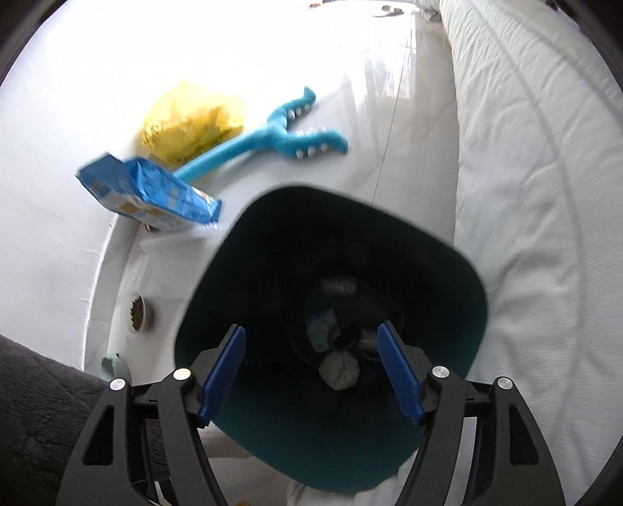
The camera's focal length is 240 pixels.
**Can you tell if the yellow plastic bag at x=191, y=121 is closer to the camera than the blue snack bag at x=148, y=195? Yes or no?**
No.

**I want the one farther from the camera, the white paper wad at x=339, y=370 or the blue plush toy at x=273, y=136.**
The blue plush toy.

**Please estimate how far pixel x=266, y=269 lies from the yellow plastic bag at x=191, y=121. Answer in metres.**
0.566m.

